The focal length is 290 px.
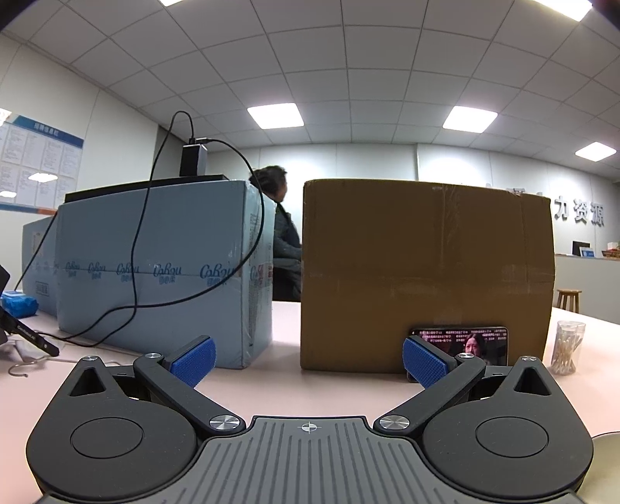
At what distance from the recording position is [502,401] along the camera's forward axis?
0.060 metres

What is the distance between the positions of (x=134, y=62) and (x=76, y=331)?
102.00 inches

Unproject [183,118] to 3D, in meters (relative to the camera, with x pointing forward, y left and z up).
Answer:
(3.032, 1.584, 1.873)

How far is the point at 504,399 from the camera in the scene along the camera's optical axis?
61 mm

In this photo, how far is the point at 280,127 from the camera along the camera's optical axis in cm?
346.4

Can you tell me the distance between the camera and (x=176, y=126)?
10.639ft

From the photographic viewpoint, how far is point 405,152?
12.532 feet

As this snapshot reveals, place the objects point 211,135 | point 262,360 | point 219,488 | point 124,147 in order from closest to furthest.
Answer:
point 219,488, point 262,360, point 124,147, point 211,135

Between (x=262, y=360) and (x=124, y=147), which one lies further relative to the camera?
(x=124, y=147)

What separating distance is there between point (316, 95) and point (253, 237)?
2907 mm

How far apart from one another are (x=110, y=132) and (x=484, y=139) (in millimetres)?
4631

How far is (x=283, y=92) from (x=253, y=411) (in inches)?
121.45

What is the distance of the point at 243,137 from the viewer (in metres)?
3.782

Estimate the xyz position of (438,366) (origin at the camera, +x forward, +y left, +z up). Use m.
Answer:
(0.103, -0.051, -0.039)

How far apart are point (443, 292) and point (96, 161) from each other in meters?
3.145

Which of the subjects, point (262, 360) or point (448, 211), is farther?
point (262, 360)

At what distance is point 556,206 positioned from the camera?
3.294 meters

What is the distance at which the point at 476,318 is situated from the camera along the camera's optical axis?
0.368 metres

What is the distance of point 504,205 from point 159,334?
0.573 m

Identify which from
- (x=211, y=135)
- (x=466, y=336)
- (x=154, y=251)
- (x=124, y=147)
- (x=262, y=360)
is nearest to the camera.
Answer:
(x=466, y=336)

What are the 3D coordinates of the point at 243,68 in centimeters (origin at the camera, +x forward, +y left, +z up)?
(214.6, 61.2, 182.8)

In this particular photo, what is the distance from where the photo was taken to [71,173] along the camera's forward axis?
1.876 m

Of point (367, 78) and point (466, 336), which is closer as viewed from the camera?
point (466, 336)
